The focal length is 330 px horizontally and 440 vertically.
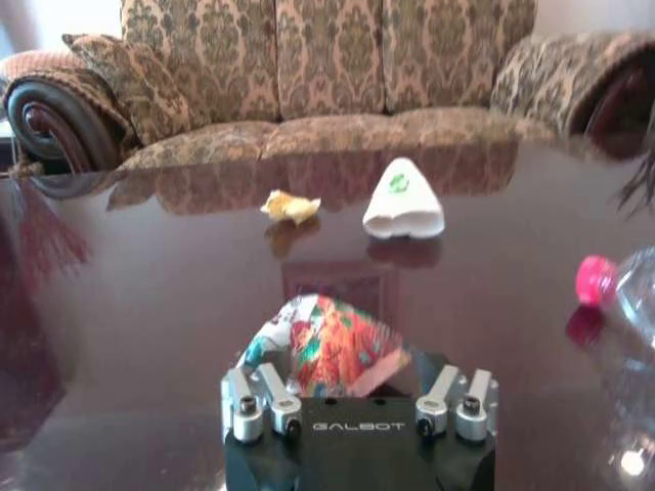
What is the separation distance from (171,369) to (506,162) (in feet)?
2.244

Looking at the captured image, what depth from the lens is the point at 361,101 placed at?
5.298ft

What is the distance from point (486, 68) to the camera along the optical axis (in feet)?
5.244

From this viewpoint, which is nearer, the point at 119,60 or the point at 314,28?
the point at 119,60

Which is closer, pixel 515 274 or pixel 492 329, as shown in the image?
pixel 492 329

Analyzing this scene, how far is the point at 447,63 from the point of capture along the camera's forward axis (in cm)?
158.5

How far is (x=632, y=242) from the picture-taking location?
0.406 meters

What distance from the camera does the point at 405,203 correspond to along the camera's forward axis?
0.429 meters

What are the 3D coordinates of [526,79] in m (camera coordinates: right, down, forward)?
(0.831, -0.551, 1.395)

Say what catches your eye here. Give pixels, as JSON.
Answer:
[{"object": "colourful snack wrapper", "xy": [328, 345]}]

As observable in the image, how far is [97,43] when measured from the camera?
1224 millimetres

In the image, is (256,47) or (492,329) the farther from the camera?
(256,47)

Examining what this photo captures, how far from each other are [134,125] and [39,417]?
121.1 centimetres

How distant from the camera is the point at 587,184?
1.872ft

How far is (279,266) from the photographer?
0.395m

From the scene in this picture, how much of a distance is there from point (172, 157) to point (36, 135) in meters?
0.473

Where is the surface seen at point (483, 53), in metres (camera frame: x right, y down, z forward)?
(0.738, -0.718, 1.588)

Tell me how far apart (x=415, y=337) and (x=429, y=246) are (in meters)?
0.152
